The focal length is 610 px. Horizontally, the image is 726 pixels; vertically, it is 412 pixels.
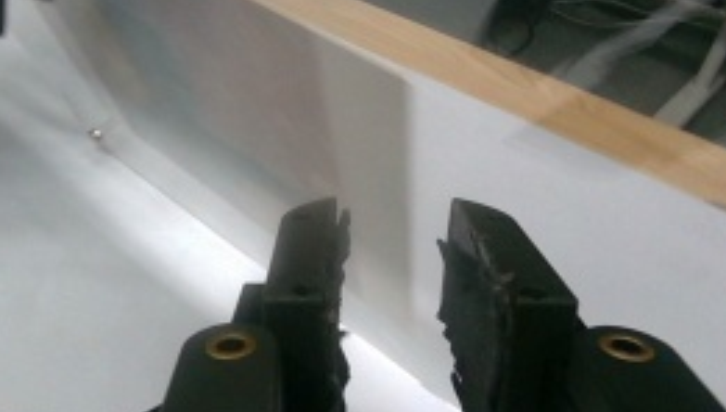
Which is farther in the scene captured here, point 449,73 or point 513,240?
point 449,73

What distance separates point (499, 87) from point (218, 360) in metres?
0.434

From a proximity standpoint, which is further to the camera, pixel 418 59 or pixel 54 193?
pixel 418 59

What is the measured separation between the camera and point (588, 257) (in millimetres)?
321

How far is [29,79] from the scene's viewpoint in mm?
415

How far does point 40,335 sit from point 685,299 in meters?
0.308

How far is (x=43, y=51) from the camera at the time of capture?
17.50 inches

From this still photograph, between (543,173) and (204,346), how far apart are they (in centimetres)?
32.7

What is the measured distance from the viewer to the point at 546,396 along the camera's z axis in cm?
7.9

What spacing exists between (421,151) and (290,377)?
0.310 metres

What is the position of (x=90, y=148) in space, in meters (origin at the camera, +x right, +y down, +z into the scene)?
(-0.167, -0.035, 0.363)

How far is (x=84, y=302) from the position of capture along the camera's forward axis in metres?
0.280

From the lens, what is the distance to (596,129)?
1.435 feet

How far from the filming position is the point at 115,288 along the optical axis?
11.28 inches

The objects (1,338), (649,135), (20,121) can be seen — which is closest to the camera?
(1,338)

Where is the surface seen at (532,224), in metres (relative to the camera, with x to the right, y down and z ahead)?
(0.093, 0.010, 0.337)

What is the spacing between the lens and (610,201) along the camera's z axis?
354 millimetres

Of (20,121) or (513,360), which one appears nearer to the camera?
(513,360)

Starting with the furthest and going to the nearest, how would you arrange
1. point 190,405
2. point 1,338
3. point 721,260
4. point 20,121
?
point 20,121
point 721,260
point 1,338
point 190,405

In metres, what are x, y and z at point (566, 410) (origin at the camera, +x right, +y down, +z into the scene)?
(0.025, 0.026, 0.076)

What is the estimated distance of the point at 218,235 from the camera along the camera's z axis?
1.039 ft
